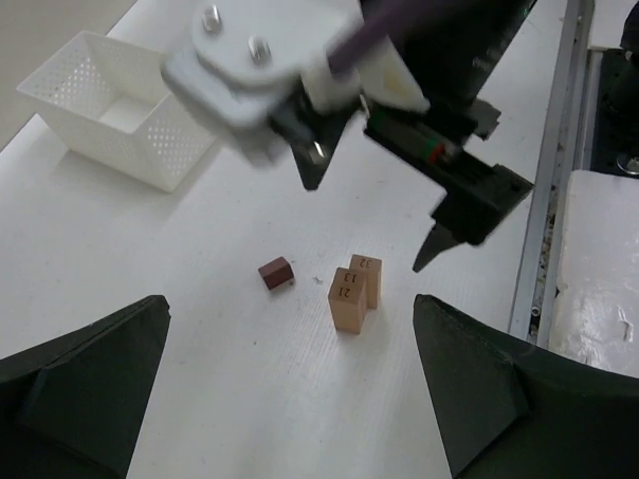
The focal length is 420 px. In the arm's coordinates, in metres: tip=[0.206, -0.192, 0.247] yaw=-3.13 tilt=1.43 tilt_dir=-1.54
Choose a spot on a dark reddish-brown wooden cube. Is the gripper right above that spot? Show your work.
Dark reddish-brown wooden cube: pixel (277, 272)
Spot straight below the gripper: (343, 420)
Offset right in the image ≈ -0.054 m
Offset up in the image ≈ 0.137 m
Image right, in the arm's axes = (cos(yaw), sin(yaw)) = (cos(-3.13), sin(-3.13)) = (-1.000, -0.012)
Image up, in the arm's axes = (-sin(yaw), cos(yaw)) = (0.012, -1.000)
Move = offset right * image right + offset up * image up = -0.054 * (-1.000, -0.012) + 0.137 * (0.012, -1.000) = (0.056, -0.136) m
Target = tip + move = (0.206, -0.192) + (0.056, -0.136) = (0.262, -0.328) m
Length of the move = sqrt(0.056^2 + (-0.136)^2) = 0.147 m
Lined up (within 0.02 m)? 0.147 >= 0.02, so no
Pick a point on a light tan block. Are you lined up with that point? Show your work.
Light tan block: pixel (348, 288)
Spot straight below the gripper: (343, 420)
Offset right in the image ≈ 0.016 m
Offset up in the image ≈ 0.087 m
Image right, in the arm's axes = (cos(yaw), sin(yaw)) = (cos(-3.13), sin(-3.13)) = (-1.000, -0.012)
Image up, in the arm's axes = (-sin(yaw), cos(yaw)) = (0.012, -1.000)
Move = offset right * image right + offset up * image up = 0.016 * (-1.000, -0.012) + 0.087 * (0.012, -1.000) = (-0.015, -0.087) m
Target = tip + move = (0.206, -0.192) + (-0.015, -0.087) = (0.191, -0.279) m
Length of the move = sqrt((-0.015)^2 + (-0.087)^2) = 0.088 m
Lined up (within 0.02 m)? 0.088 >= 0.02, so no
